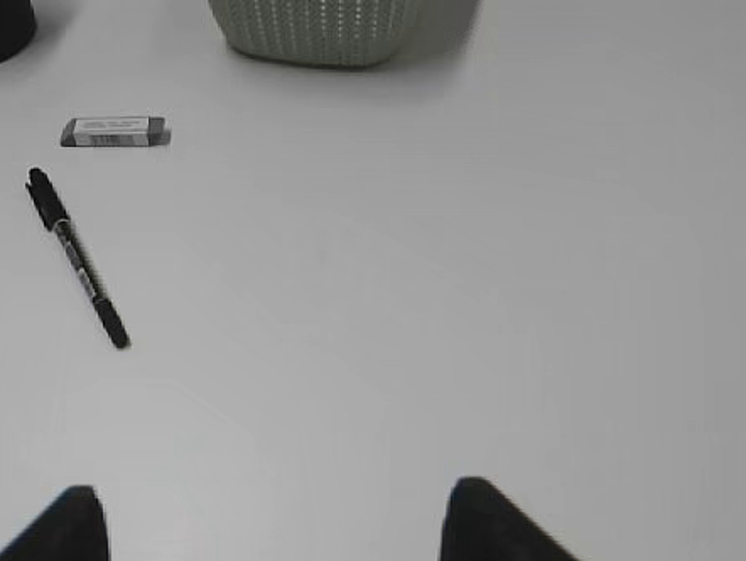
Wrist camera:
<question>If I tell the robot to shift its gripper leftward in the camera frame, will that help it reach the eraser?</question>
<answer>yes</answer>
<question>If this image were rotated 180 degrees, which side of the gripper would the eraser be on, left or right?</question>
<answer>right</answer>
